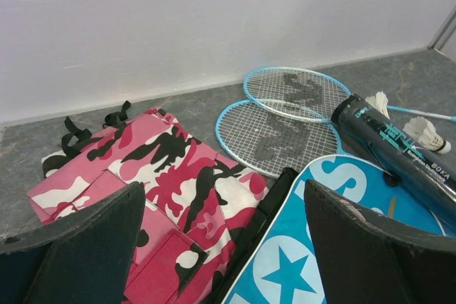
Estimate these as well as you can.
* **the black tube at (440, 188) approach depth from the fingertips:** 0.129 meters.
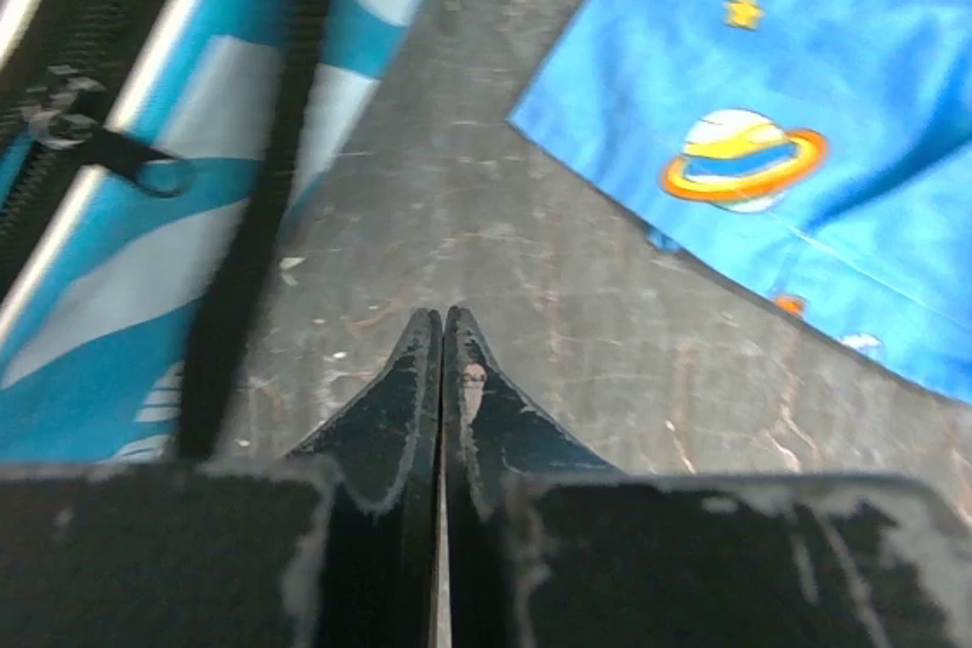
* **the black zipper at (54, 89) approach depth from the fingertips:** 0.008 meters.
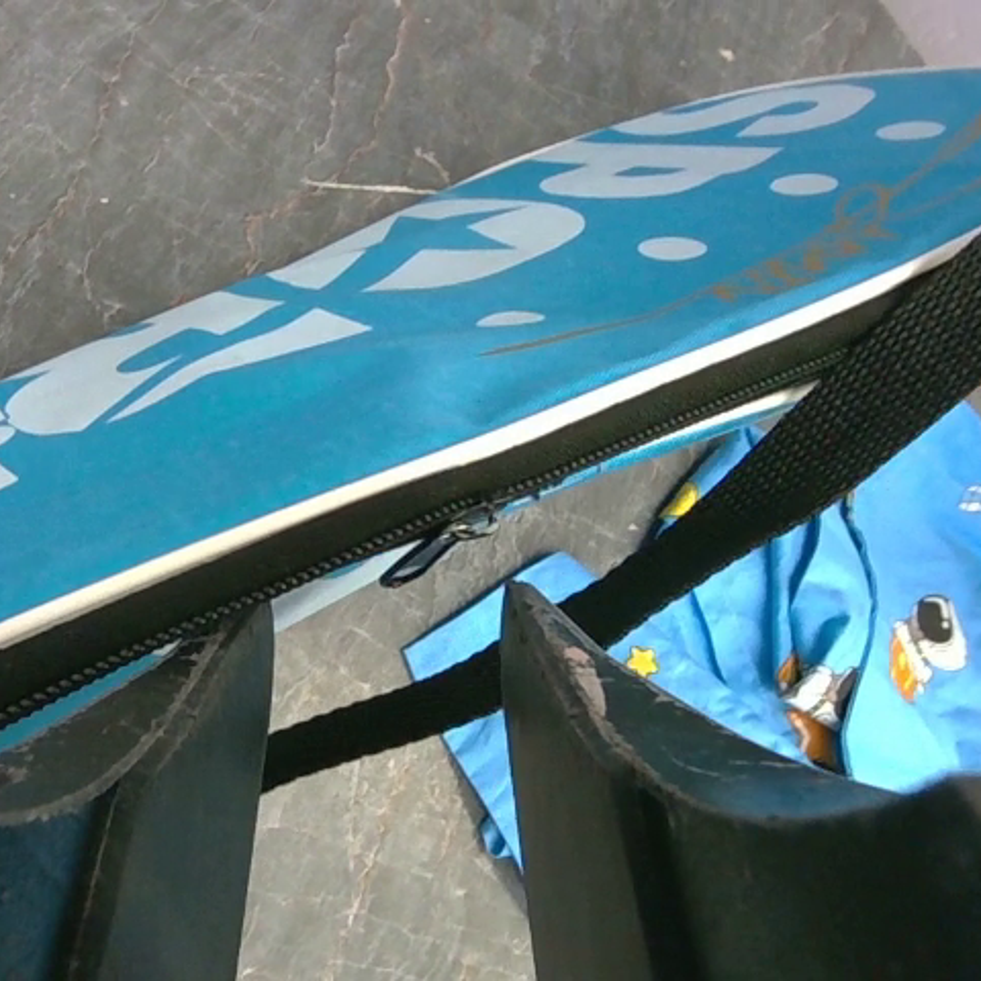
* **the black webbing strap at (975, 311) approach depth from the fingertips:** 0.037 meters.
